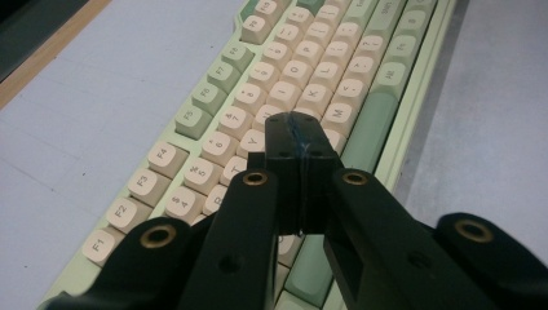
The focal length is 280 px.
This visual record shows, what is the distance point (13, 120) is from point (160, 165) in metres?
0.240

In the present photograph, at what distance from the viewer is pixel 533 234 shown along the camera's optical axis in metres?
0.133

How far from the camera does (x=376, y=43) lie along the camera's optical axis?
0.575 feet

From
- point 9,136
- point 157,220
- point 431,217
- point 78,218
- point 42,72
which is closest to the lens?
point 157,220

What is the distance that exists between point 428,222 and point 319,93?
9.2 cm

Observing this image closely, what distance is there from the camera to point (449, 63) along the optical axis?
0.624ft

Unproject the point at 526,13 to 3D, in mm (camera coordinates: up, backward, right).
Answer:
(99, -195, 176)

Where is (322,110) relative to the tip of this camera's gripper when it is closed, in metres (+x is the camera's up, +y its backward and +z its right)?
(0.022, -0.057, 0.023)

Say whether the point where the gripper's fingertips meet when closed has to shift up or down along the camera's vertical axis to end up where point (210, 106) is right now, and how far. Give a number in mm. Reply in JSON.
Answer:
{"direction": "up", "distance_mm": 26}

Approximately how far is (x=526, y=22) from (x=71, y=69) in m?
0.411

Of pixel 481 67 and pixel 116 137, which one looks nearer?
pixel 481 67

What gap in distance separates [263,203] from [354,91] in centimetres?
11.6

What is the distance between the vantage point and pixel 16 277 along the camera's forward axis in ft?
0.628

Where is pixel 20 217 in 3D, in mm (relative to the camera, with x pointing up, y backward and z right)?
(-49, -218, -199)

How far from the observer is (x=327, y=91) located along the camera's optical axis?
16.8cm

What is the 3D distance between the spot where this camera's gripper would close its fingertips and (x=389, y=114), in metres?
0.076

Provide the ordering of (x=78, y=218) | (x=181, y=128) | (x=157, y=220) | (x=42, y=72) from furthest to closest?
(x=42, y=72) > (x=78, y=218) > (x=181, y=128) > (x=157, y=220)

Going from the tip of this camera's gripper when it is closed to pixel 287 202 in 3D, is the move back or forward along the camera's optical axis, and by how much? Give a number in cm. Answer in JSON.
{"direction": "back", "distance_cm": 2.0}

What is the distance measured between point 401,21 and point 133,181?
193 millimetres

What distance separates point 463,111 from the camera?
17.1 cm

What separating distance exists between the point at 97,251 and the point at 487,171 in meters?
0.210

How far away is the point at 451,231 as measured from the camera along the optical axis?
6.1cm

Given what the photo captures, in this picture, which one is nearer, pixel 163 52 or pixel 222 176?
pixel 222 176

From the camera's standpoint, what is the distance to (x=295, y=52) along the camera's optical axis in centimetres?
18.6

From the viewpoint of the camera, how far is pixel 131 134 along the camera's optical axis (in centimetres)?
23.3

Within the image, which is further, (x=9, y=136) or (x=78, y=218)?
(x=9, y=136)

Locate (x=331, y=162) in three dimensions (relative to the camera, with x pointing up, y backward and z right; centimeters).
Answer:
(-0.2, -8.4, 1.7)
